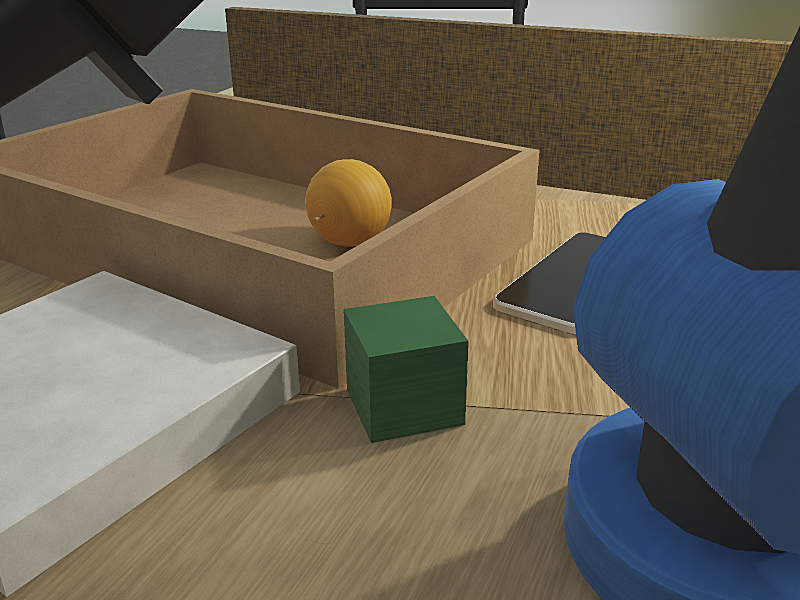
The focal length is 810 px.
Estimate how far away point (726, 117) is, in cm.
91.8
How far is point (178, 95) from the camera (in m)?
0.790
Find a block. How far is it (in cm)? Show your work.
Location: (405, 367)
Endpoints: (398, 301), (418, 433)
Size in the image = sqrt((418 - 398)^2 + (433 - 301)^2) = 134 px
Physical size ≈ 7.3 cm
Depth = focal length * physical size / size in the image = 810 * 7.3 / 134 = 44.1 cm
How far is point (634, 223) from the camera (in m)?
0.325
